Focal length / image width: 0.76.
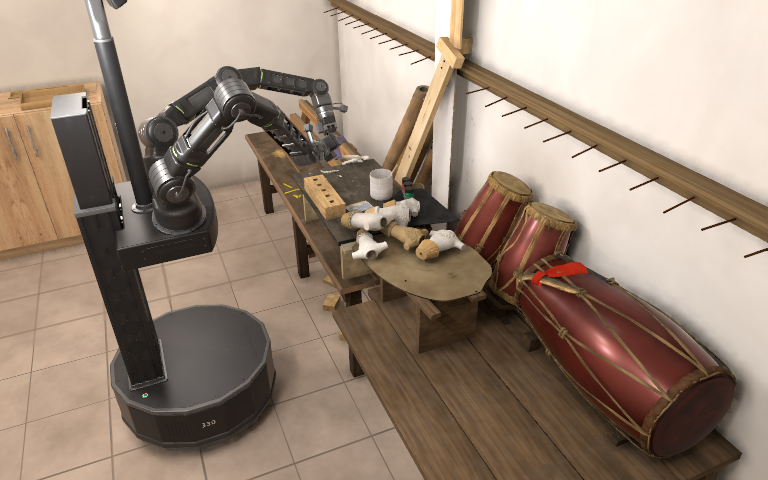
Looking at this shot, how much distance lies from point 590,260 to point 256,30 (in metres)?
2.530

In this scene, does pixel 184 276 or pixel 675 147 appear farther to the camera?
pixel 184 276

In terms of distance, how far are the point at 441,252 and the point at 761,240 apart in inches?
36.61

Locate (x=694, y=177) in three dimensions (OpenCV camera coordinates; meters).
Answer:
(0.777, -0.156, 1.480)

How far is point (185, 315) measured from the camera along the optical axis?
7.996 ft

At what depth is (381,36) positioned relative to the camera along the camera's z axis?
3.149m

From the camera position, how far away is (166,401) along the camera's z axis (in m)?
2.044

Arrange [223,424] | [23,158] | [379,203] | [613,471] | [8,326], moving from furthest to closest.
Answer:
[23,158], [8,326], [379,203], [223,424], [613,471]

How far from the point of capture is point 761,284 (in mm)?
1409

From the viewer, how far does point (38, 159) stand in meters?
3.031

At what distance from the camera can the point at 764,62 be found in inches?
50.55

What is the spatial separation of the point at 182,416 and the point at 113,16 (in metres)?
2.319

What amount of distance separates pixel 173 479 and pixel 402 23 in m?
2.220

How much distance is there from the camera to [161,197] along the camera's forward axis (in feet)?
5.414

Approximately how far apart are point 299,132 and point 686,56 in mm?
1059

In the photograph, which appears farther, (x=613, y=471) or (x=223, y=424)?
(x=223, y=424)

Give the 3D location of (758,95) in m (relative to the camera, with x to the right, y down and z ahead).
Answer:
(0.831, -0.321, 1.313)

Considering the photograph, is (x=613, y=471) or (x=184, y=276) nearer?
(x=613, y=471)

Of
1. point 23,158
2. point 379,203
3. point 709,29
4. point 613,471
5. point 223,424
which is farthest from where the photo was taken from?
point 23,158

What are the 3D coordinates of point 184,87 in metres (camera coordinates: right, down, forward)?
(-1.199, -0.916, 3.553)

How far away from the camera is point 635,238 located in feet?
5.767

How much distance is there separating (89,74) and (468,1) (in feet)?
7.296

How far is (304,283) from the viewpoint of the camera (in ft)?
9.961
